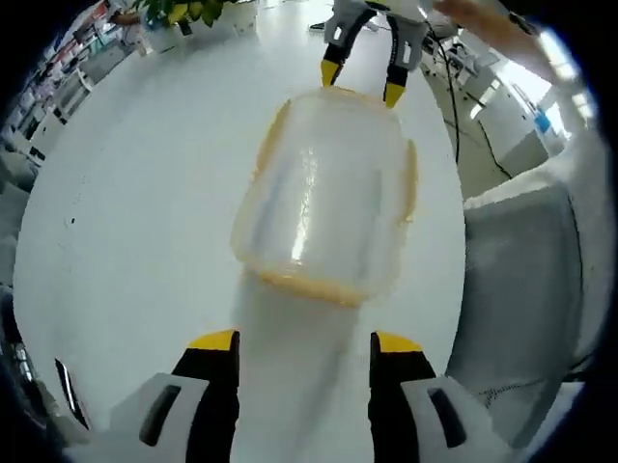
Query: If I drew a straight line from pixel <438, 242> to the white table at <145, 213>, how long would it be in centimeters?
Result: 34.9 cm
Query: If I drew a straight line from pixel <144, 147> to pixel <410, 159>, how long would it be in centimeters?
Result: 38.0 cm
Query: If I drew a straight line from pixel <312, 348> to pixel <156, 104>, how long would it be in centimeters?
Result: 44.4 cm
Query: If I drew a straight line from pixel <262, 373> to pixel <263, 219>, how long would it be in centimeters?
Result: 14.9 cm
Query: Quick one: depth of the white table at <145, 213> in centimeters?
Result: 18.4 cm
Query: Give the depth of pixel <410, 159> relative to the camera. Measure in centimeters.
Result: 23.3 cm
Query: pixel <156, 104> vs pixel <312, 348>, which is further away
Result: pixel <156, 104>
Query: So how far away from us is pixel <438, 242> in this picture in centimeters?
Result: 20.7 cm
